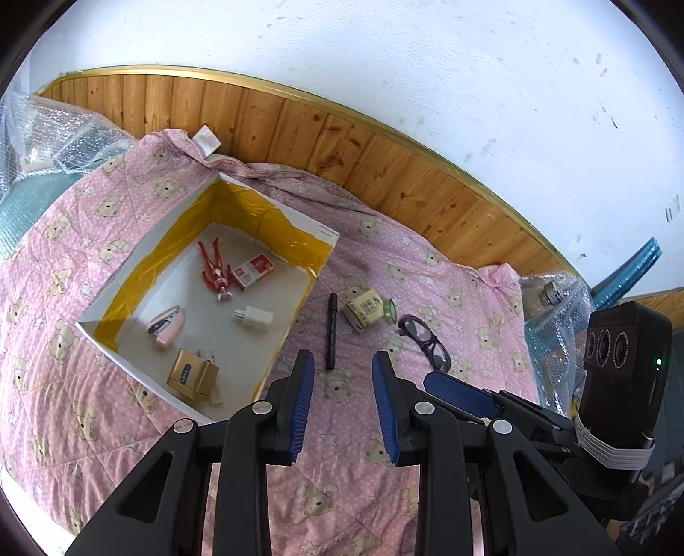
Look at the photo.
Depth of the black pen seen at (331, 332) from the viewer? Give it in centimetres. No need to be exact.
~42 centimetres
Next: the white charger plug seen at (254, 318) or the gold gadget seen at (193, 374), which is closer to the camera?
The gold gadget
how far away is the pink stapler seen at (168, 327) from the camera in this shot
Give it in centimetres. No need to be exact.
~30 centimetres
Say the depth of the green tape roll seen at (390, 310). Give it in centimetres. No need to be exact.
~49 centimetres
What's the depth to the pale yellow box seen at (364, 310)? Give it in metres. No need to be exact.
~0.45 metres
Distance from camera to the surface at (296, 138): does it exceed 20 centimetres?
Yes
